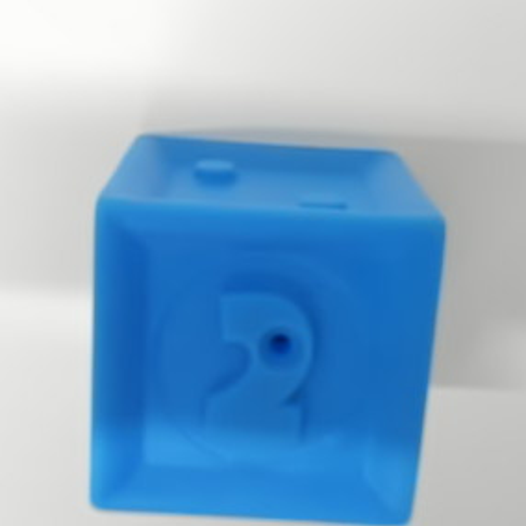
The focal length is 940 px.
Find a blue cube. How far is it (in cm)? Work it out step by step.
Position in the image: (269, 273)
Endpoints: (96, 320), (432, 340)
Size in pixels = √((432 − 96)² + (340 − 320)²) = 337 px
Actual size ≈ 5.3 cm
Distance from the camera = focal length × actual size ÷ size in pixels = 940 × 5.3 ÷ 337 = 14.8 cm
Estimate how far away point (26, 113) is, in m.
0.186
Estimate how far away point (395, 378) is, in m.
0.150
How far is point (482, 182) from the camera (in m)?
0.189
